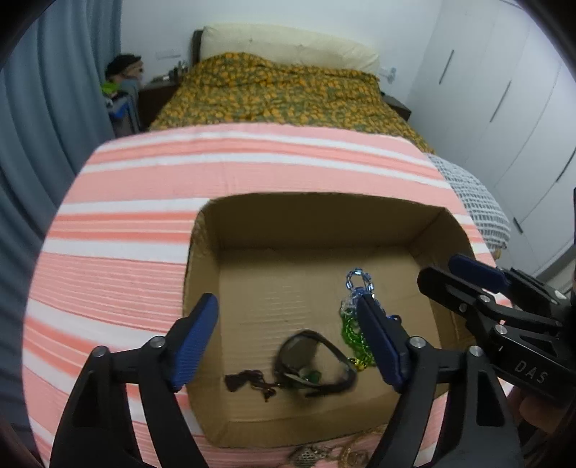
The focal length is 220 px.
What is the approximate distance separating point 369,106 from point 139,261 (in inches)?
67.83

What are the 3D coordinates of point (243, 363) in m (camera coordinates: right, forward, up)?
(-0.038, 0.171, -0.110)

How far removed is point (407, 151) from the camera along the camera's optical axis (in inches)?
17.57

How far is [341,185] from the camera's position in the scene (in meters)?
0.328

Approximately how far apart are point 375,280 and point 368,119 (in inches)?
53.83

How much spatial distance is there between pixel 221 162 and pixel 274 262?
19.0 centimetres

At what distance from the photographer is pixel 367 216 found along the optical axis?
0.701 ft

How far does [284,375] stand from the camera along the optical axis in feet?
0.558

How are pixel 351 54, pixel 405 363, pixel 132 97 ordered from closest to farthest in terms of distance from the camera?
pixel 405 363, pixel 132 97, pixel 351 54

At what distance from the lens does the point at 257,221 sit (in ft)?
0.649

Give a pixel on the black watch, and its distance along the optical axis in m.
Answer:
[315,364], 0.180 m

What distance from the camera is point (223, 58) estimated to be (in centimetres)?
114.0

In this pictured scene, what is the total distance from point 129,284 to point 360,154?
426 millimetres

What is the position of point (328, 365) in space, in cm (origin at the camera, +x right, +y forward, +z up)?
(3.9, 18.0, -11.9)

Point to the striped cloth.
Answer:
[144, 202]

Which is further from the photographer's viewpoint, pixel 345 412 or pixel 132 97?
pixel 132 97

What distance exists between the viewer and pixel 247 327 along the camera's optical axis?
19.1cm

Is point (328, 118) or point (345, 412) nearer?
point (345, 412)

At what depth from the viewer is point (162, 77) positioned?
1.301 meters
